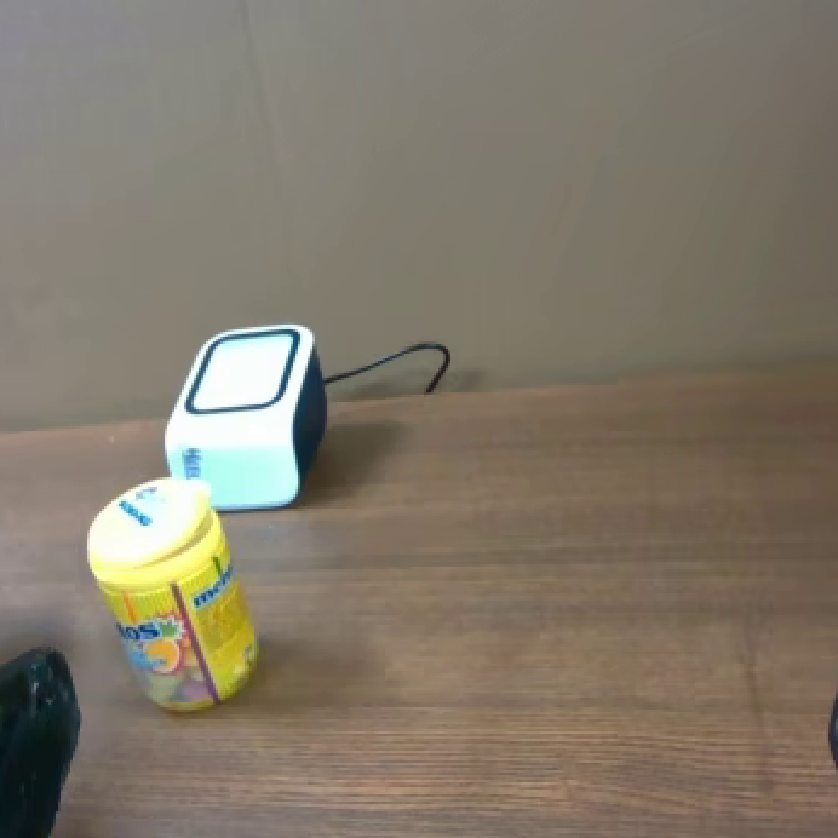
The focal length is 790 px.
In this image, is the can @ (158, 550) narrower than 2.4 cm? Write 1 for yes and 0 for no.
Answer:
0
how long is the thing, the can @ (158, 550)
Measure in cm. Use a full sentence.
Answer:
The span of the can @ (158, 550) along its longest direction is 10.3 cm.
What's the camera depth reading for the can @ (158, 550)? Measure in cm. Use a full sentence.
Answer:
The depth of the can @ (158, 550) is 32.6 cm.
